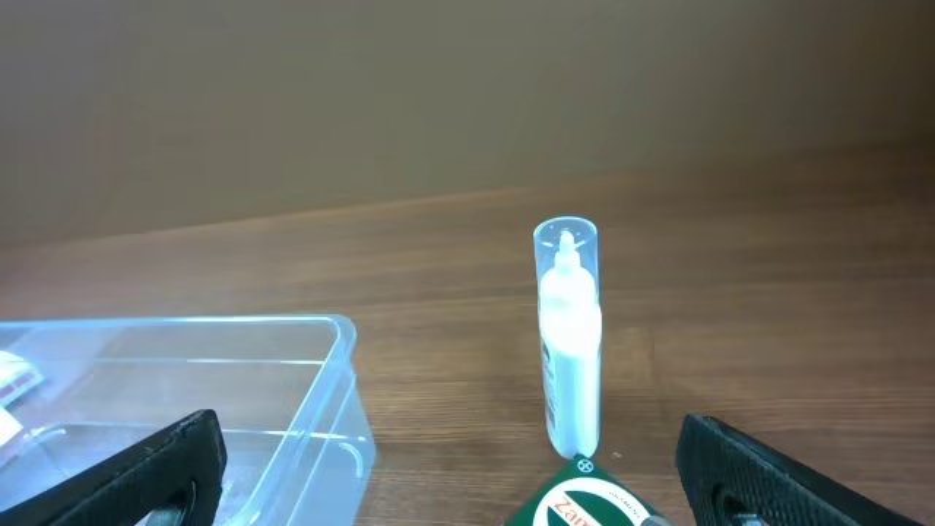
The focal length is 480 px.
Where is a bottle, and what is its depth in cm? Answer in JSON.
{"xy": [566, 234], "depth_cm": 21.4}
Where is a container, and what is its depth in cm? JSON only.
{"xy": [121, 373], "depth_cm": 31.8}
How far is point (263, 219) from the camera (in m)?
0.65
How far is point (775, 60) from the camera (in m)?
0.50
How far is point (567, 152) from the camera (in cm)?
57.5
